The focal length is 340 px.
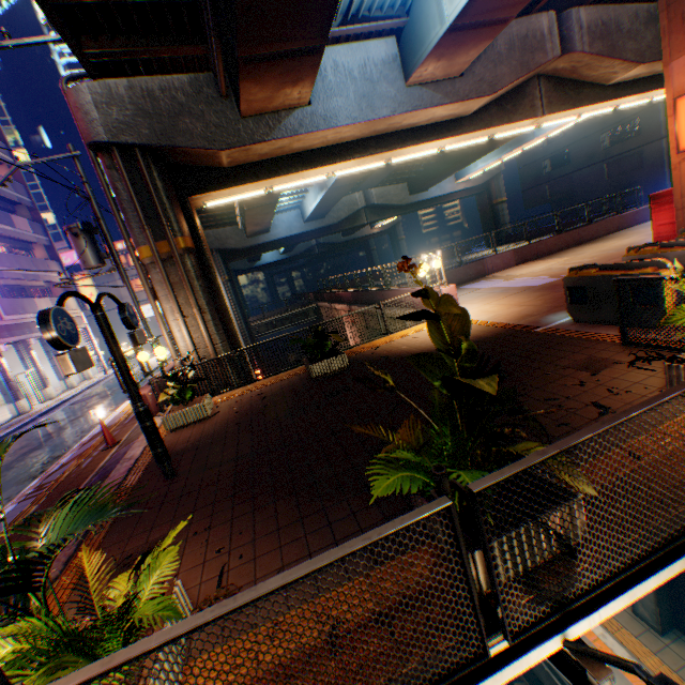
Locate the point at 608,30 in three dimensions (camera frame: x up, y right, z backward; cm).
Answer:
(1164, 992, -1277)

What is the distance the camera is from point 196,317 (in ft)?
36.0

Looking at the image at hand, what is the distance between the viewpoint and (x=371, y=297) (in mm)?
19938

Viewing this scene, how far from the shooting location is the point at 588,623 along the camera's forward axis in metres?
2.46

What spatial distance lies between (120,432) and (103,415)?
5265 mm

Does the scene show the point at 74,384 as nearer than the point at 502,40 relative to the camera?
No

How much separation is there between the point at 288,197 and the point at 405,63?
16.9 metres

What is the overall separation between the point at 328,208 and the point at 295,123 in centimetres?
1866

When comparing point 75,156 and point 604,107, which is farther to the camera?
point 604,107

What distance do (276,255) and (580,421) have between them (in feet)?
186

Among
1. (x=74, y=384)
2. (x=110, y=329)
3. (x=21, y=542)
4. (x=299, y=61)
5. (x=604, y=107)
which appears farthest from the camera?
(x=74, y=384)

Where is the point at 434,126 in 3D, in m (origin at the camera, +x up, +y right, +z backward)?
(8.19, 3.47, -13.00)

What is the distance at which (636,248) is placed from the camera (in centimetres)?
792

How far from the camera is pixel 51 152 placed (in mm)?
58656

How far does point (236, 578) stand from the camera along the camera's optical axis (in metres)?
3.48

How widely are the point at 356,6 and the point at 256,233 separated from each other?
2265 cm

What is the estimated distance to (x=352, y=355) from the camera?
10672 millimetres

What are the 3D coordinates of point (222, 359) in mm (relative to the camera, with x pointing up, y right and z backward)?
(-550, -3994, -11359)

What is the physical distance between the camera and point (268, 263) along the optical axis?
5794 cm

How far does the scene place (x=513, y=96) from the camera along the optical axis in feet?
44.9

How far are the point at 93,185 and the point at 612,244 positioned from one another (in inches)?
2989

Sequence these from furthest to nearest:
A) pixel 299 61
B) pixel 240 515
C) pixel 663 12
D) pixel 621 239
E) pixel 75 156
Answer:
pixel 621 239
pixel 75 156
pixel 663 12
pixel 299 61
pixel 240 515

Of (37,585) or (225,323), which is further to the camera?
(225,323)
